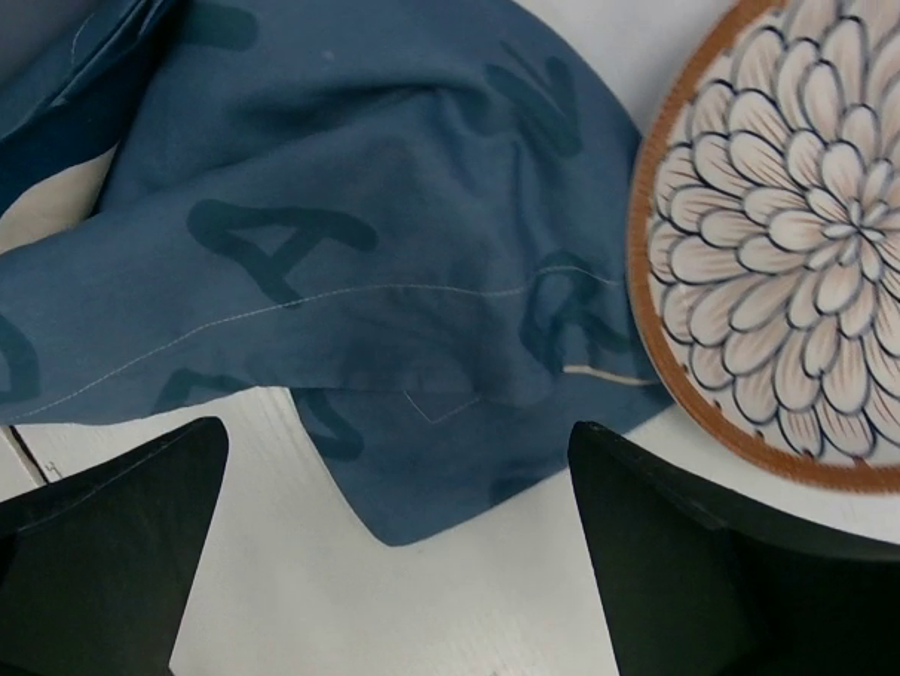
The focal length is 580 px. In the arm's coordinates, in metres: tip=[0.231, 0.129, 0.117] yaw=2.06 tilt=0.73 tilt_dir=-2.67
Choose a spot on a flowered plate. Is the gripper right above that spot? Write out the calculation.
Flowered plate: at (767, 214)
Going straight down, the gripper lands at: (403, 374)
Error right in the image ~ 0.150 m
Error up in the image ~ 0.065 m
Image right, in the arm's axes = (cos(yaw), sin(yaw)) = (cos(2.06), sin(2.06)) = (-0.470, 0.883)
Image up, in the arm's axes = (-sin(yaw), cos(yaw)) = (-0.883, -0.470)
Move = error right * image right + error up * image up = 0.150 * (-0.470, 0.883) + 0.065 * (-0.883, -0.470) = (-0.128, 0.102) m
New position = tip + move = (0.231, 0.129) + (-0.128, 0.102) = (0.103, 0.231) m
Length of the move = sqrt((-0.128)**2 + 0.102**2) = 0.164 m
Lined up (within 0.02 m)? 0.164 >= 0.02, so no
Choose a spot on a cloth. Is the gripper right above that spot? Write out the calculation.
Cloth: at (363, 211)
Going straight down, the gripper lands at: (403, 374)
Error right in the image ~ -0.011 m
Error up in the image ~ 0.059 m
Image right, in the arm's axes = (cos(yaw), sin(yaw)) = (cos(2.06), sin(2.06)) = (-0.470, 0.883)
Image up, in the arm's axes = (-sin(yaw), cos(yaw)) = (-0.883, -0.470)
Move = error right * image right + error up * image up = -0.011 * (-0.470, 0.883) + 0.059 * (-0.883, -0.470) = (-0.047, -0.037) m
New position = tip + move = (0.231, 0.129) + (-0.047, -0.037) = (0.184, 0.092) m
Length of the move = sqrt((-0.047)**2 + (-0.037)**2) = 0.060 m
Lined up (within 0.02 m)? 0.060 >= 0.02, so no
